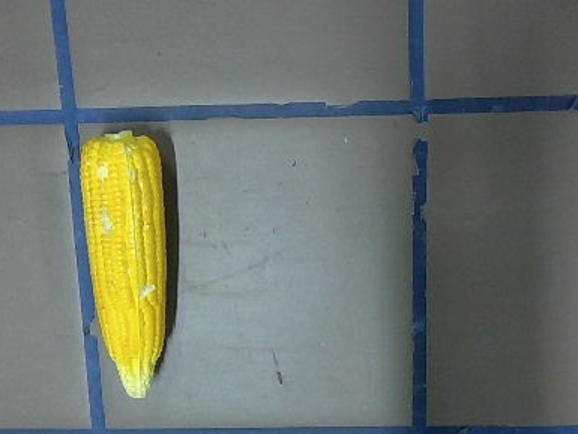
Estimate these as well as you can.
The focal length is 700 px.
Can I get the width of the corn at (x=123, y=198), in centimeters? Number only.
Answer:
4.9
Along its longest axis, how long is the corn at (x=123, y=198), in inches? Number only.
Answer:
7.2
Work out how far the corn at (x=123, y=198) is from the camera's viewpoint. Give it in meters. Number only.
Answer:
0.443
